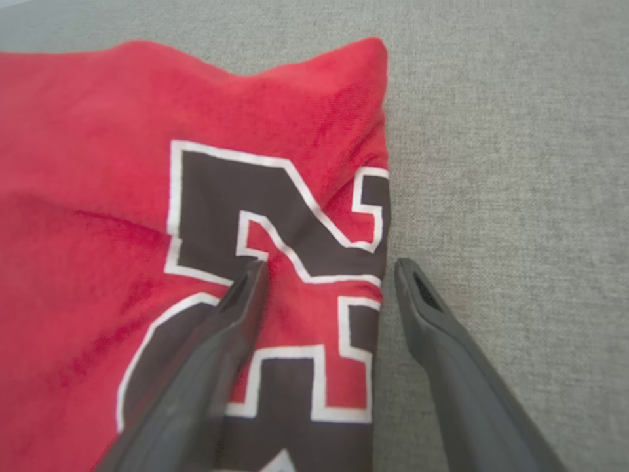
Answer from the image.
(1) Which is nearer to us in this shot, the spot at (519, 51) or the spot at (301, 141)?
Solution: the spot at (301, 141)
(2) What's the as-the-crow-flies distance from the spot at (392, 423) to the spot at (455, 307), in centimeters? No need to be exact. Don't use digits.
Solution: four centimetres
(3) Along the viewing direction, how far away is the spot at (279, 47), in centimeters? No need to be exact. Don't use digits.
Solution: seventeen centimetres
